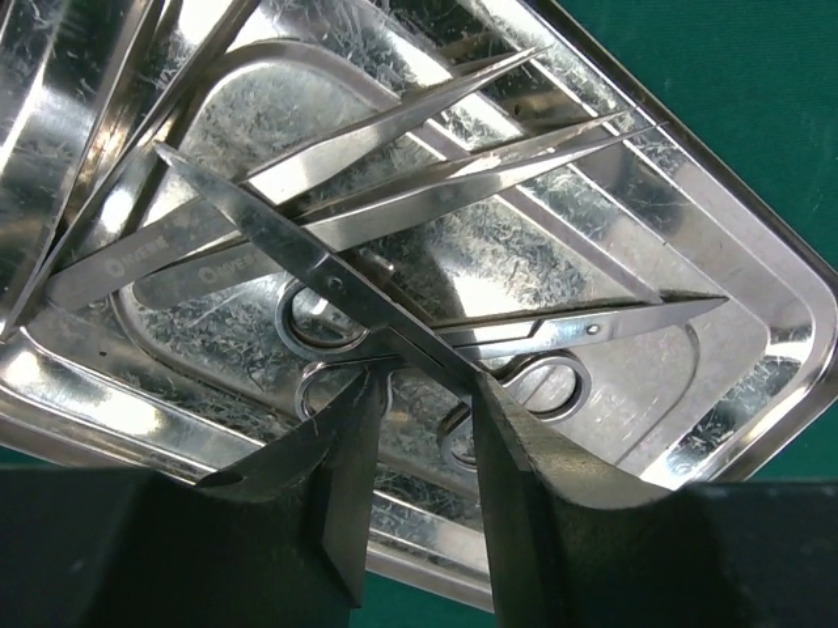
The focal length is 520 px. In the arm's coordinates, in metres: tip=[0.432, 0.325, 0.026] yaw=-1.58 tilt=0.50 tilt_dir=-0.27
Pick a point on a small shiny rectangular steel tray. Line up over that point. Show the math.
Small shiny rectangular steel tray: at (178, 389)
Going straight down, the gripper lands at: (422, 375)
Error right in the picture: about -0.069 m
Error up in the picture: about 0.001 m
Picture right, in the arm's axes = (cos(yaw), sin(yaw)) = (cos(-1.58), sin(-1.58)) = (-0.009, -1.000)
Picture up, in the arm's axes = (-sin(yaw), cos(yaw)) = (1.000, -0.009)
Move = error right * picture right + error up * picture up = -0.069 * (-0.009, -1.000) + 0.001 * (1.000, -0.009) = (0.002, 0.069) m
Goal = tip + move = (0.432, 0.325) + (0.002, 0.069) = (0.434, 0.394) m
Length of the move = sqrt(0.002^2 + 0.069^2) = 0.069 m
Already lined up (within 0.02 m)? 0.069 >= 0.02, so no
